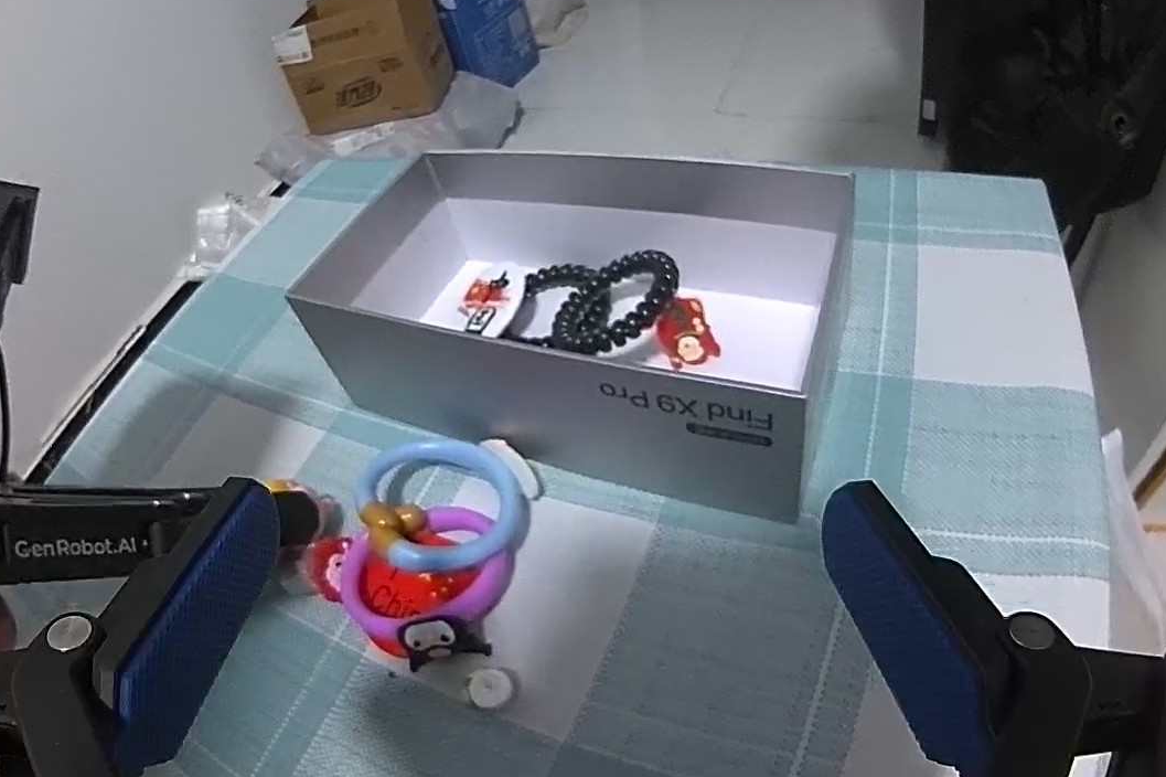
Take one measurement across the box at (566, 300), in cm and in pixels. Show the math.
Physical span ≈ 11.6 cm
Opposite edges: (533, 458), (597, 157)
Apparent span = √((597 − 533)² + (458 − 157)²) = 308 px
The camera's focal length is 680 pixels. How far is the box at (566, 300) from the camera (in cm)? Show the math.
Depth = focal length × physical span ÷ apparent span = 680 × 11.6 ÷ 308 = 25.6 cm
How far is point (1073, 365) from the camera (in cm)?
19.4
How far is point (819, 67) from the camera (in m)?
1.262
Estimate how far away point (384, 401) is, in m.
0.257
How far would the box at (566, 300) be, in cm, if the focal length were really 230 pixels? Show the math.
Depth = focal length × physical span ÷ apparent span = 230 × 11.6 ÷ 308 = 8.7 cm
